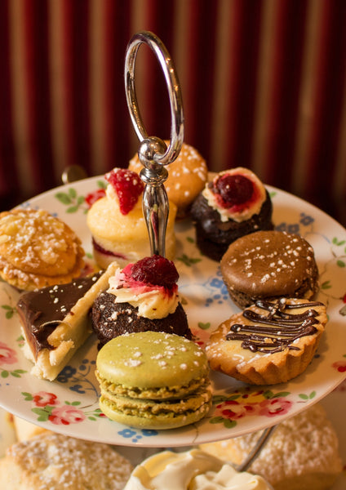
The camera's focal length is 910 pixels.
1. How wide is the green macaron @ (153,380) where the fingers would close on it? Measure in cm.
4.6
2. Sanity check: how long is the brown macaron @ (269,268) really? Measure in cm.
4.5
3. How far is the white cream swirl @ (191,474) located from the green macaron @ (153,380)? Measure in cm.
8.0
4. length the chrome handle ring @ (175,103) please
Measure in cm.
5.6
